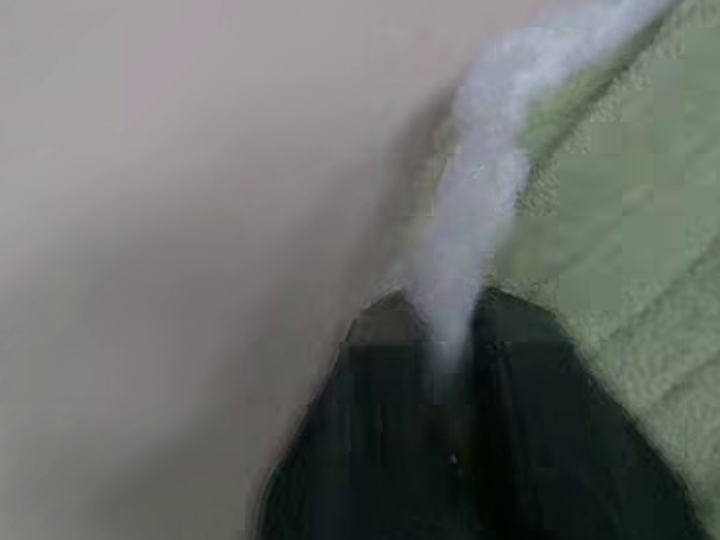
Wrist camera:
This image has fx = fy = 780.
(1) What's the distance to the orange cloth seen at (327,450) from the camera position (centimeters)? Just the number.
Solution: Orange cloth not found
(2) At which pixel can you see the white edging, and how far away, in centimeters?
Solution: (489,167), 9.8 cm
